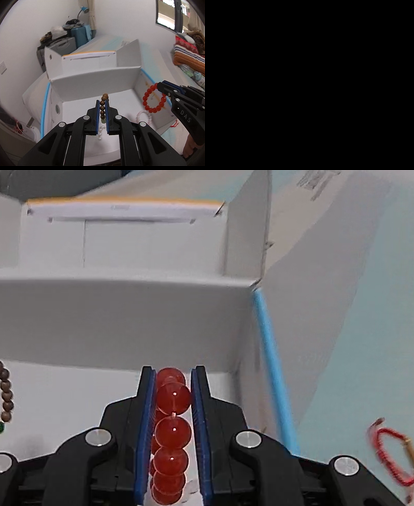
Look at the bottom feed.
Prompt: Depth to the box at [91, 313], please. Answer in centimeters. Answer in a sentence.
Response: I'd say 28.2 cm.

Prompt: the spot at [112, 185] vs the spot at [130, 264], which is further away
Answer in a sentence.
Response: The spot at [112, 185] is more distant.

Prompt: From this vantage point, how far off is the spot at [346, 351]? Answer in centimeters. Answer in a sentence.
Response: The camera is 38.3 cm from the spot at [346, 351].

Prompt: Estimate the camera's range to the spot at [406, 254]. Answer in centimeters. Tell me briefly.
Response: Close to 60.2 cm.

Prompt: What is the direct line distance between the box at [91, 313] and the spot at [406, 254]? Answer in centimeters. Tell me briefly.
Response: About 66.4 cm.

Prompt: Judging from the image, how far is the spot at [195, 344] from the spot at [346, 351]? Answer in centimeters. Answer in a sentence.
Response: I get 20.2 cm.

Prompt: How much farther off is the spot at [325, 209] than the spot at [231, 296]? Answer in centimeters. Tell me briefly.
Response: Just about 46.0 cm.

